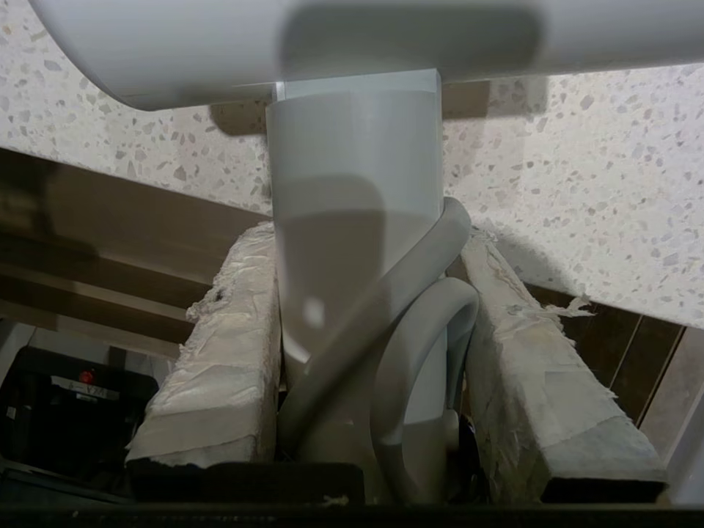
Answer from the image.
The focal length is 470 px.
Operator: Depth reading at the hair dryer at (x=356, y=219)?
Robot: Around 3.8 inches.
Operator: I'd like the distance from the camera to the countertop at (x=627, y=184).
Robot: Estimated at 6.9 inches.
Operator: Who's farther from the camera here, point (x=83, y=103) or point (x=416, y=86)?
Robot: That's point (x=83, y=103).
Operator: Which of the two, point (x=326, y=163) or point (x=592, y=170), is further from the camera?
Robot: Point (x=592, y=170) is the farther one.
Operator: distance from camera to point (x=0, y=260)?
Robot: 25.6 inches or so.
